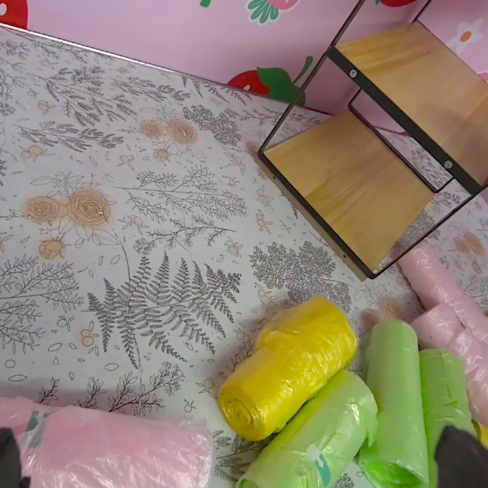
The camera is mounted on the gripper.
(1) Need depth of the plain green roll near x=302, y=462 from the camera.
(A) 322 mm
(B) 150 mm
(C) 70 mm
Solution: (A)
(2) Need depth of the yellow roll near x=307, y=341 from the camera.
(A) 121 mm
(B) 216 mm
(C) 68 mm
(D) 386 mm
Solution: (D)
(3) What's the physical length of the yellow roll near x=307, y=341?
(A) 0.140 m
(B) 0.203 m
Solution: (A)
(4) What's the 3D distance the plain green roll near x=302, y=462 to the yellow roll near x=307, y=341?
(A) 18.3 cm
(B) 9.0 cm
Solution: (B)
